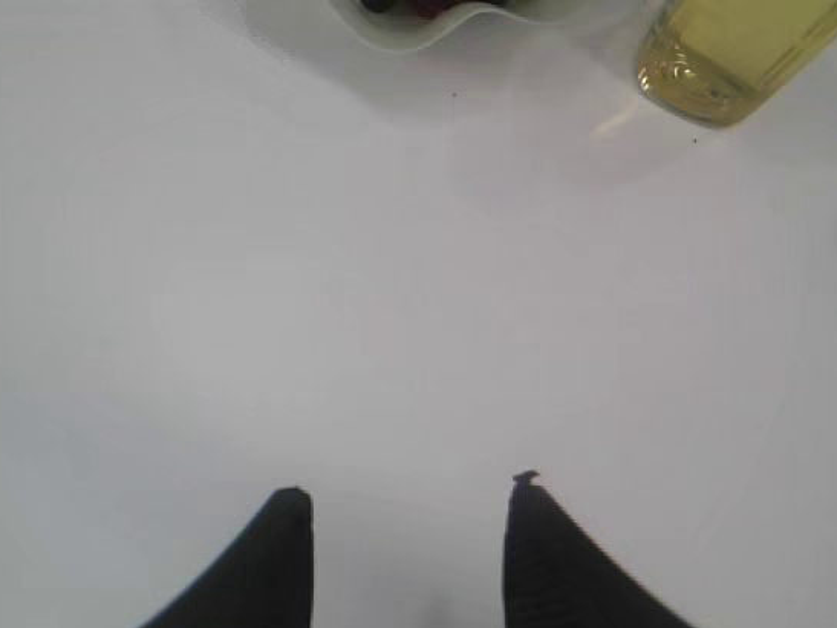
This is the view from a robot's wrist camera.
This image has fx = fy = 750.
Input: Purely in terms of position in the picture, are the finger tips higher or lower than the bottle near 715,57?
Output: Lower
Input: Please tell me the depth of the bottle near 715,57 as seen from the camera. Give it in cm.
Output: Approx. 32.8 centimetres
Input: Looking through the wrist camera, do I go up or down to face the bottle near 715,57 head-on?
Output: Up
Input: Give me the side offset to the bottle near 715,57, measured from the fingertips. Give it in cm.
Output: Right: 13.5 centimetres
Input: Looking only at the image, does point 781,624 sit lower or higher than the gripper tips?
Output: Lower
